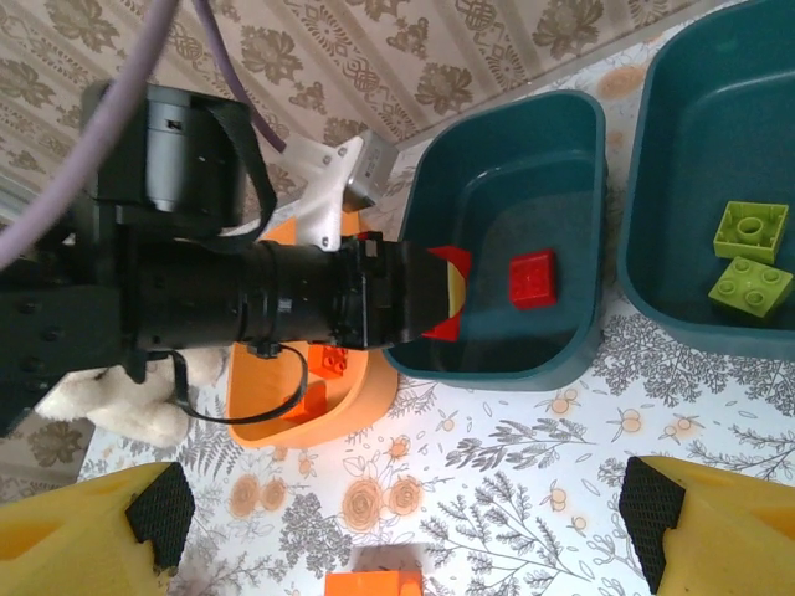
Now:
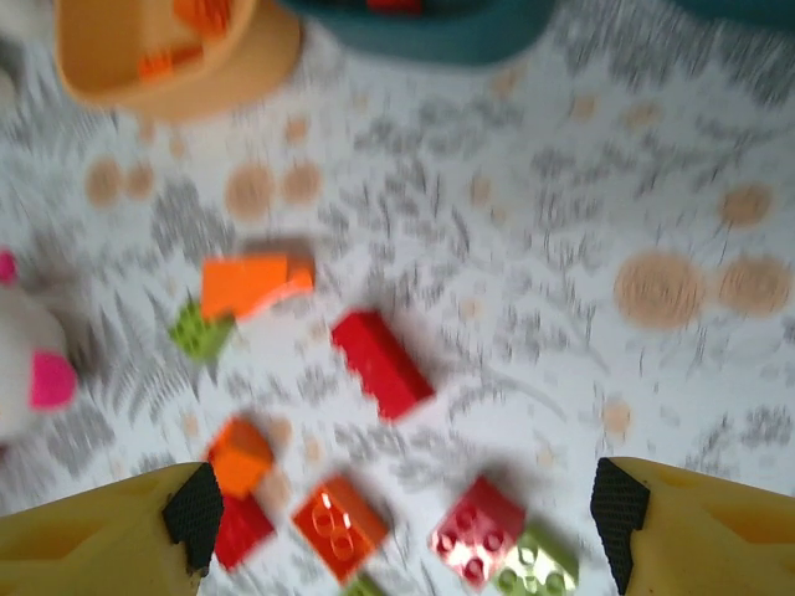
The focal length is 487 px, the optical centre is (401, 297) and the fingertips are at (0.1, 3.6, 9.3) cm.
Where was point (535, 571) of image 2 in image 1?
out of view
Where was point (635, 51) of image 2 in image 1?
[662, 376]
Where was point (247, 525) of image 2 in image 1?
out of view
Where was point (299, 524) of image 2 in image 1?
out of view
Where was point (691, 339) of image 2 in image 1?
out of view
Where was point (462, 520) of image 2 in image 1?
out of view
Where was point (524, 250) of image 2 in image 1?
[610, 554]
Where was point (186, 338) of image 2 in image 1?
out of view
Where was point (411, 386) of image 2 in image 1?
out of view
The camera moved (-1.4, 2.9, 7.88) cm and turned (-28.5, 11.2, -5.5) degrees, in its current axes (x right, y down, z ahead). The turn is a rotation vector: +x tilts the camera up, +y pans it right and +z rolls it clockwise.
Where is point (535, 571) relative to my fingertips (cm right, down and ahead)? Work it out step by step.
In image 1: out of view, so can't triangulate
Depth by eye ≈ 23.3 cm
Right of the camera ≈ 6.5 cm
Down from the camera ≈ 13.3 cm
From the fingertips = (right, down, depth) - fingertips = (6.5, 13.3, 23.3) - (0.1, 3.6, 9.3) = (6.4, 9.7, 14.0) cm
If I closed now, would that point be between the fingertips? no
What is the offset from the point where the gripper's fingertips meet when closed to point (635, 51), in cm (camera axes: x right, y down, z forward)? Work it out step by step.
In image 1: (662, 376)
Lens distortion: small
Without the rotation = (662, 376) rotated by (28.5, -11.2, 5.5) degrees = (558, 150)
Shift in y = 150 - 51 = 99 px
Pixels from centre = 150 - 297 = -147 px
Depth = (focal length × move down - pixels from centre × move ahead) / shift = (487 × 2.9 - (-147) × 7.88) / 99 = (1412.3 - (-1158.36)) / 99 = 2570.66 / 99 = 26.0 cm
Right of the camera ≈ 12.7 cm
Down from the camera ≈ -13.3 cm
From the fingertips = (right, down, depth) - fingertips = (12.7, -13.3, 26.0) - (0.1, 3.6, 9.3) = (12.6, -16.9, 16.7) cm
If I closed now, would that point be between the fingertips? no
